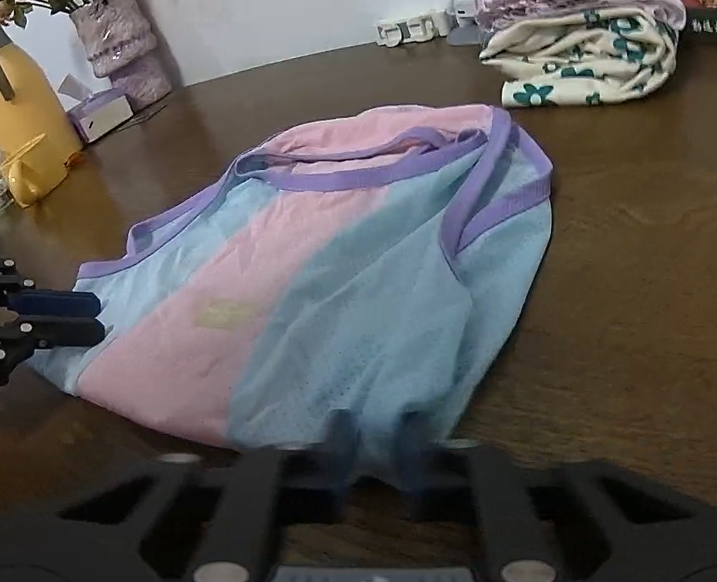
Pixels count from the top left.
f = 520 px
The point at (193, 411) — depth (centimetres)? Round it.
19 cm from the camera.
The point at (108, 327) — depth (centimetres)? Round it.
30 cm from the camera.
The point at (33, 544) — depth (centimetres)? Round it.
6 cm from the camera.
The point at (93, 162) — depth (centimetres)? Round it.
71 cm from the camera.
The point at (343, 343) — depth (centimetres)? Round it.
18 cm from the camera.
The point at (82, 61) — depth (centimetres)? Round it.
107 cm from the camera.
